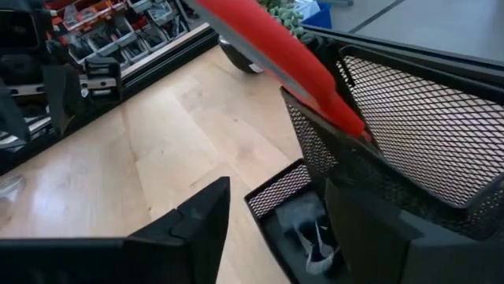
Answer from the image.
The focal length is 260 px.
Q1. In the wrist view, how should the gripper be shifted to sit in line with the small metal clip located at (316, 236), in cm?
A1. The offset is 3.1 centimetres right and 6.2 centimetres down.

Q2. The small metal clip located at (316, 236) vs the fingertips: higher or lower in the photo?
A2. In the photo, the small metal clip located at (316, 236) appears lower than the fingertips.

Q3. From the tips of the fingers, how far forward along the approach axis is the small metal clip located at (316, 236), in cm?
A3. 4.2 centimetres more.

